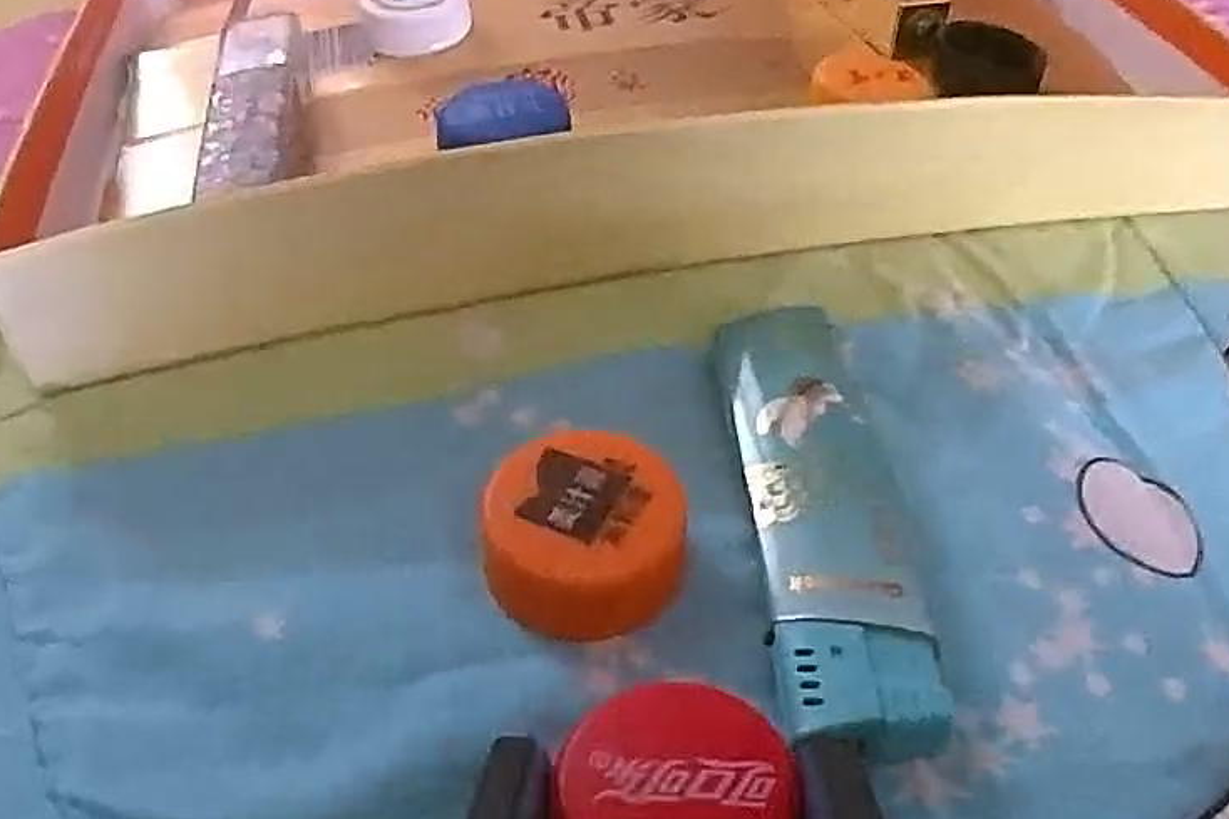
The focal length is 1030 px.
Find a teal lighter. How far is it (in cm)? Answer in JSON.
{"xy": [824, 526], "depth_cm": 14.9}
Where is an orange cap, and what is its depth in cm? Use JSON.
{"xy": [585, 535], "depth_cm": 14.0}
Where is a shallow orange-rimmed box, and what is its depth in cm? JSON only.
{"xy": [640, 238], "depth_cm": 18.8}
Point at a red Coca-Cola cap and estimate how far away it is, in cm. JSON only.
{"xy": [677, 811], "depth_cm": 11.2}
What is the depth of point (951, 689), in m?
0.138
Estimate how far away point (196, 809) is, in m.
0.120
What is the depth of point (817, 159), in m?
0.186
